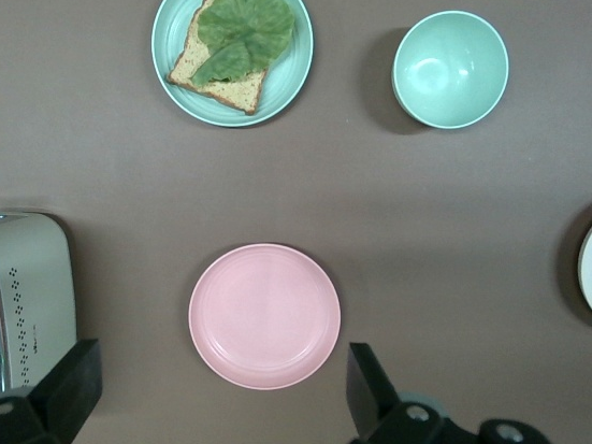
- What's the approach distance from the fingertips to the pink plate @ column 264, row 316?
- 39.3 centimetres
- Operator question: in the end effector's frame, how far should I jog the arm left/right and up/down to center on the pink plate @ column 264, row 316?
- Right: 2.8 centimetres / down: 12.0 centimetres
